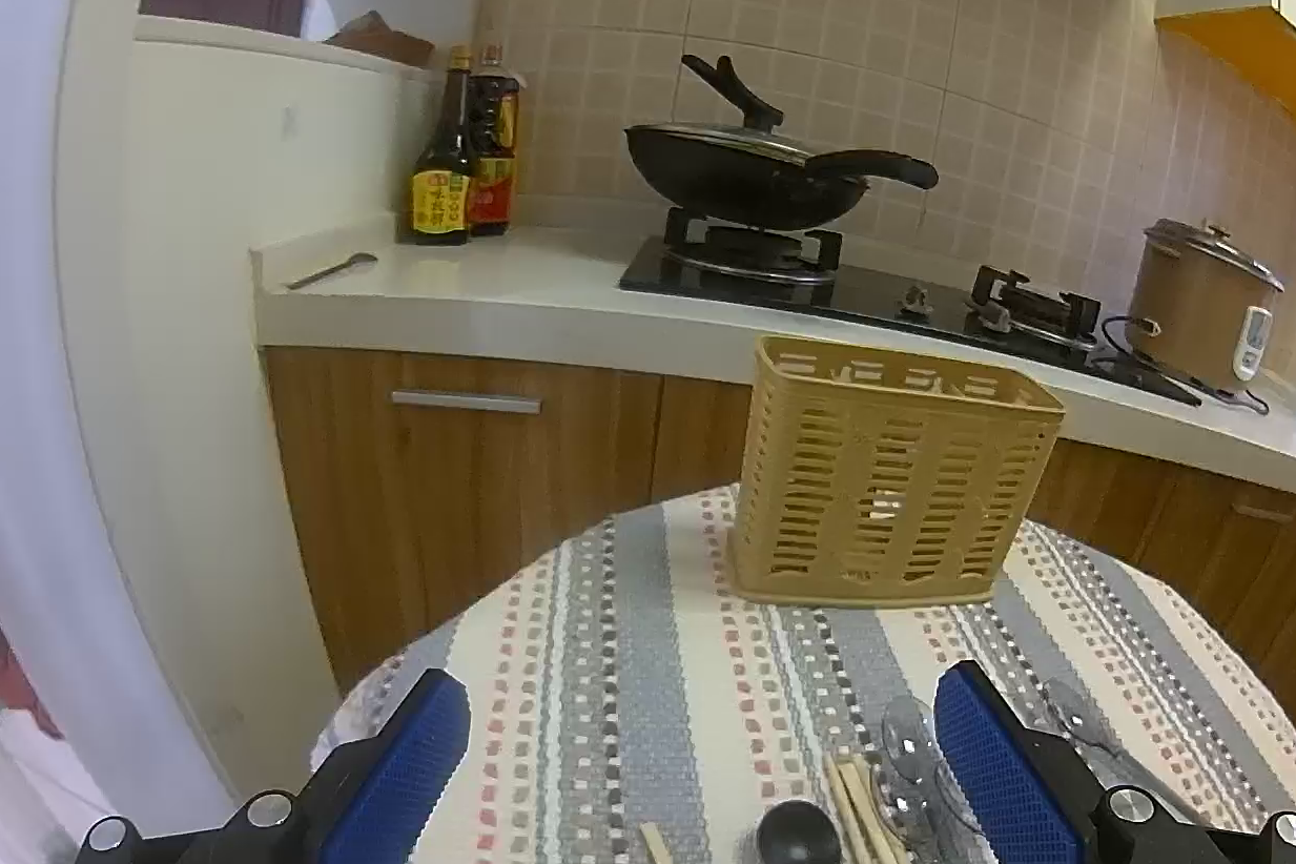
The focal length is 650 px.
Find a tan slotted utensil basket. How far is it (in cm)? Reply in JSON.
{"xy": [888, 481], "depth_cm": 34.5}
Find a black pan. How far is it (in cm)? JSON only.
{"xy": [754, 178], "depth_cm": 62.7}
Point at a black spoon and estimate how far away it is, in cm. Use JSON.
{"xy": [800, 846], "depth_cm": 22.9}
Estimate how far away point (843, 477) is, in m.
0.343
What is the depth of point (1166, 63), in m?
0.800
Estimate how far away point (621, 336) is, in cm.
51.4
